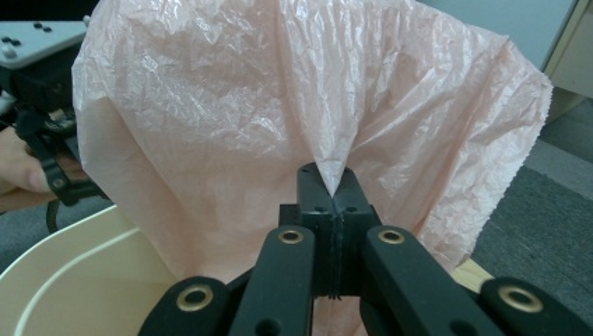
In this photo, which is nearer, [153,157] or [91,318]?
[153,157]

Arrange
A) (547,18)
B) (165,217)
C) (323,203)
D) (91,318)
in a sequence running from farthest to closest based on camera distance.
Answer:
(547,18) > (91,318) > (165,217) > (323,203)

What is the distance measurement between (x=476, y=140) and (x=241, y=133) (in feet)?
0.287

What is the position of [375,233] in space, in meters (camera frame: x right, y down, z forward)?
(0.019, 0.015, 0.072)

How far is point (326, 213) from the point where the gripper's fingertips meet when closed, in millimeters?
34

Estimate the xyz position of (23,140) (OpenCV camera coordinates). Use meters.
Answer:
(-0.196, -0.019, 0.216)

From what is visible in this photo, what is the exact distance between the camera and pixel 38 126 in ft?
0.684

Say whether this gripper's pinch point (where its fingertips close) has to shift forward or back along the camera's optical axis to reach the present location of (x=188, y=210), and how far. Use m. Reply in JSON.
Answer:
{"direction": "forward", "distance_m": 0.040}

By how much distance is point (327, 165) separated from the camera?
9.2 centimetres

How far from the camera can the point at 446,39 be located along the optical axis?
0.114m

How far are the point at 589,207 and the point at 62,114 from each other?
1.567m

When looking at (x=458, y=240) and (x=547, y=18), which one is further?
(x=547, y=18)

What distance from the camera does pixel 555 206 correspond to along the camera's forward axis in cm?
114.6

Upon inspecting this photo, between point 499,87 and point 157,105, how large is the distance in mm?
125

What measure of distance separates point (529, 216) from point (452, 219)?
1.319 metres

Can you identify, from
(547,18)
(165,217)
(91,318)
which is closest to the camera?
(165,217)

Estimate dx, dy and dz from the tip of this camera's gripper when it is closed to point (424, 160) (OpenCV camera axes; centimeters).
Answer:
(4.0, -0.9, 0.3)

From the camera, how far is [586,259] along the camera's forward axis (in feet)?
3.256

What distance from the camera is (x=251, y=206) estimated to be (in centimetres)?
13.8

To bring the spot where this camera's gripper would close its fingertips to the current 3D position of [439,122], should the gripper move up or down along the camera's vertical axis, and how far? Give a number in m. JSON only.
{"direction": "up", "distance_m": 0.023}

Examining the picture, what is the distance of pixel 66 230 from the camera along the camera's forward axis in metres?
0.167

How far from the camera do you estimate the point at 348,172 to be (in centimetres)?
10.1

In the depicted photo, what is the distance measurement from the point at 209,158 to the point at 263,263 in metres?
0.073

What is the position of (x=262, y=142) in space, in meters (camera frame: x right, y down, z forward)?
(-0.013, -0.010, 0.118)

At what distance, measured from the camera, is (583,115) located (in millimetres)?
1486

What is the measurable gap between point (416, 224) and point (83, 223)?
0.576 feet

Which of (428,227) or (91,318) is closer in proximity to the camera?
(428,227)
